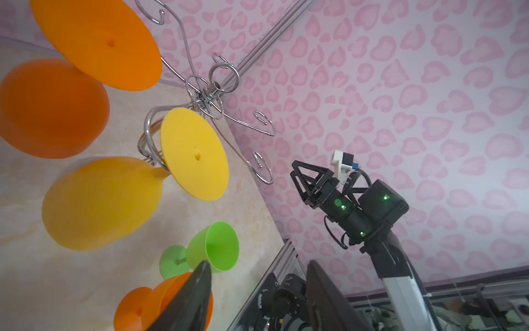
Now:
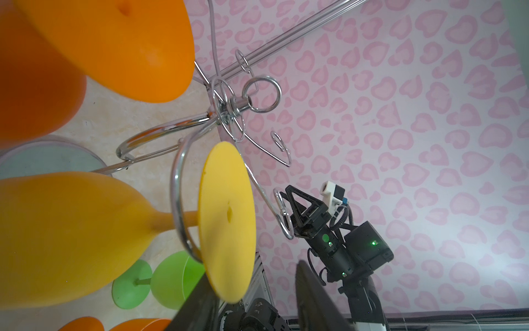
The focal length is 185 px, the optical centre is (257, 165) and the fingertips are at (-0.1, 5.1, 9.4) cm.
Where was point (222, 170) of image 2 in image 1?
[182, 127]
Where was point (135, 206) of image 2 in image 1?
[143, 167]
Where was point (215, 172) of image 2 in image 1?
[174, 125]
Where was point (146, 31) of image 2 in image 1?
[124, 54]
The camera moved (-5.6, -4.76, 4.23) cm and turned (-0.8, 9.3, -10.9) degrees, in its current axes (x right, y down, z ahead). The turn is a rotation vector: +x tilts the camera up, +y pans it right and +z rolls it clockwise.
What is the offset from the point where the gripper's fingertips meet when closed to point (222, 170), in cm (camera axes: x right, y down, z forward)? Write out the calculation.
In image 1: (182, 127)
Lens distortion: small
With the camera's turn undone = (182, 127) rotated by (0.8, -9.3, 10.9) degrees = (154, 103)
Disparity in x = 154 - 222 = -68 px
Pixels from centre = 154 - 257 = -103 px
Depth = (focal length · move right - pixels from centre · move ahead) / disparity = (185 · (-5.6) - (-103) · 4.23) / (-68) = (-1036 - (-435.69)) / (-68) = -600.31 / (-68) = 8.8 cm
Right of the camera = (x - centre x) · depth / focal length = (222 - 257) · 8.8 / 185 = -1.7 cm
Down from the camera = (y - centre y) · depth / focal length = (170 - 165) · 8.8 / 185 = 0.2 cm
From the fingertips = (right, down, depth) - fingertips = (-1.7, 0.2, 8.8) - (-0.1, 5.1, 9.4) = (-1.6, -4.9, -0.6) cm
Between the fingers? no
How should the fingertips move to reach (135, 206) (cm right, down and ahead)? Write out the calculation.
In image 1: (143, 167)
Lens distortion: small
With the camera's turn undone = (143, 167) rotated by (0.8, -9.3, 10.9) degrees = (99, 137)
Disparity in y = 137 - 206 = -69 px
Pixels from centre = 137 - 165 = -28 px
Depth = (focal length · move down - pixels from centre · move ahead) / disparity = (185 · (-4.76) - (-28) · 4.23) / (-69) = (-880.6 - (-118.44)) / (-69) = -762.16 / (-69) = 11.0 cm
Right of the camera ≈ -7.2 cm
Down from the camera ≈ 2.3 cm
From the fingertips = (right, down, depth) - fingertips = (-7.2, 2.3, 11.0) - (-0.1, 5.1, 9.4) = (-7.1, -2.8, 1.6) cm
Between the fingers? no
